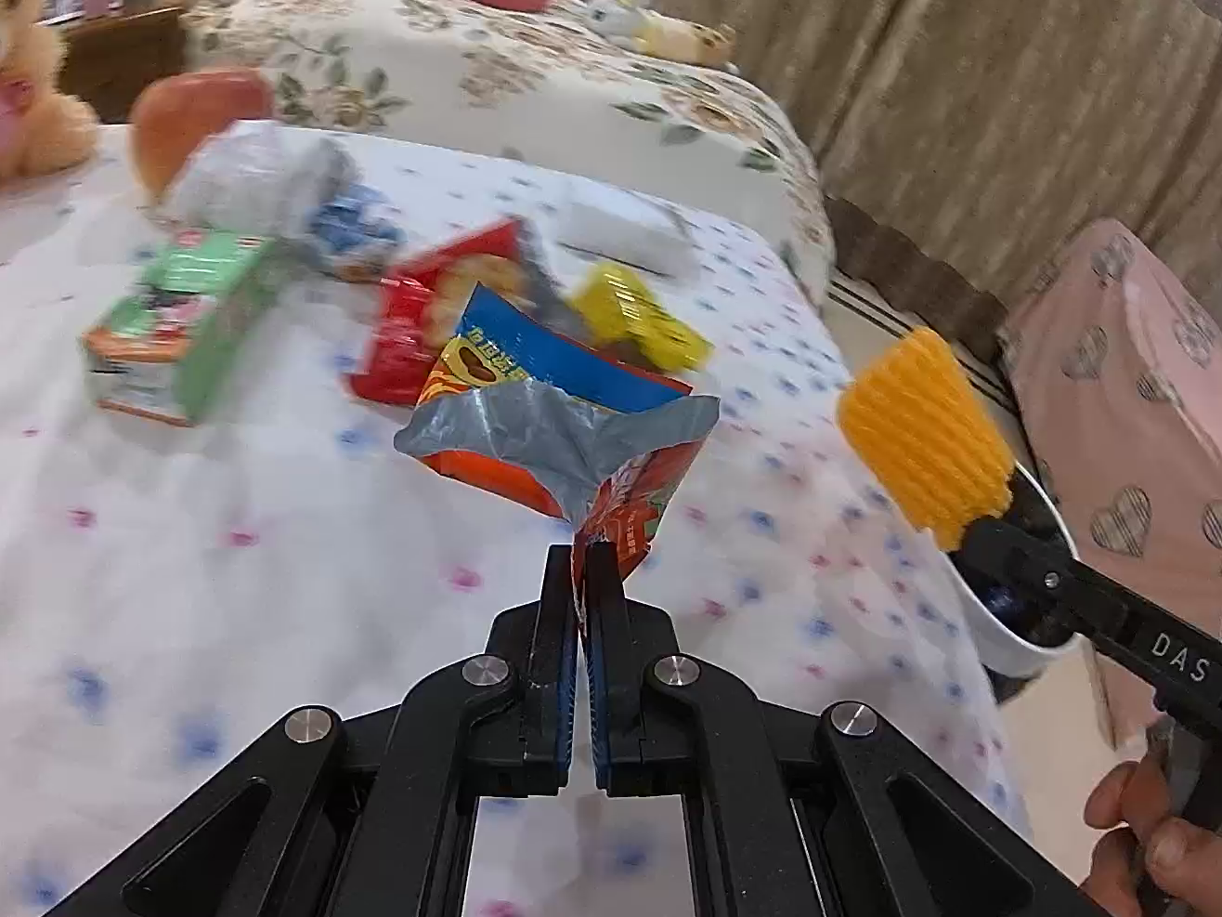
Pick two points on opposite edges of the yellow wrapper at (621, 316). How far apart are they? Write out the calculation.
True span ≈ 5.3 cm
Endpoints: (584, 281), (682, 373)
Apparent span = √((682 - 584)² + (373 - 281)²) = 134 px
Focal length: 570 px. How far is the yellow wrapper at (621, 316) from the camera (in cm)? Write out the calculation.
Depth = focal length × true span / apparent span = 570 × 5.3 / 134 = 22.5 cm
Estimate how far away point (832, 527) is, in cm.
22.6
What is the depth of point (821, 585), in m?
0.201
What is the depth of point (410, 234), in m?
0.295
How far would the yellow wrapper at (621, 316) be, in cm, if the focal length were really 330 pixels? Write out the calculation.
Depth = focal length × true span / apparent span = 330 × 5.3 / 134 = 13.1 cm
